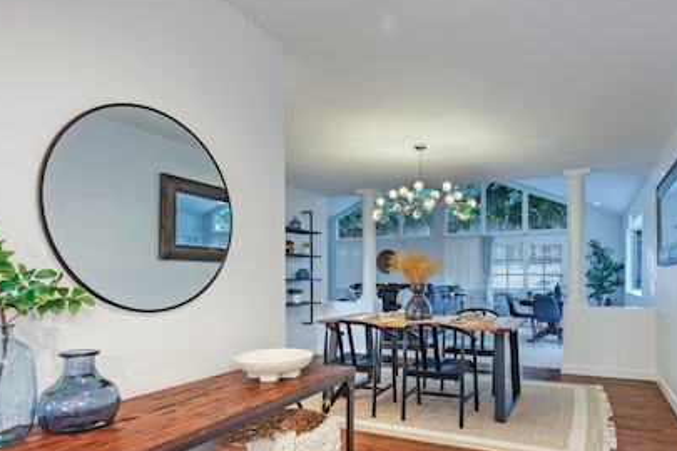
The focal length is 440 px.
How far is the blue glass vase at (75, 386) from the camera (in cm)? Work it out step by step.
Edge pixels: (38, 400), (121, 399)
True size ~ 23.1 cm
Size in the image = sqrt((121 - 38)**2 + (400 - 399)**2) = 83 px
Depth = focal length * true size / size in the image = 440 * 23.1 / 83 = 122.5 cm
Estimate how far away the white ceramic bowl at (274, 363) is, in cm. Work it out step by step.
Edge pixels: (234, 362), (313, 356)
True size ~ 31.8 cm
Size in the image = sqrt((313 - 234)**2 + (362 - 356)**2) = 79 px
Depth = focal length * true size / size in the image = 440 * 31.8 / 79 = 177.1 cm
